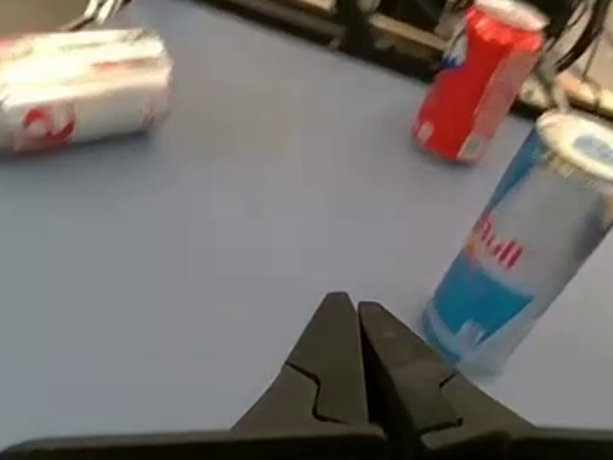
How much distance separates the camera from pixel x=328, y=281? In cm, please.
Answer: 33.2
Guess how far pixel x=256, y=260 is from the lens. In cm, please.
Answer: 33.0
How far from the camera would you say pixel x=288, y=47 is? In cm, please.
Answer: 55.4
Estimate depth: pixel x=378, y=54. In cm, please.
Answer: 57.4
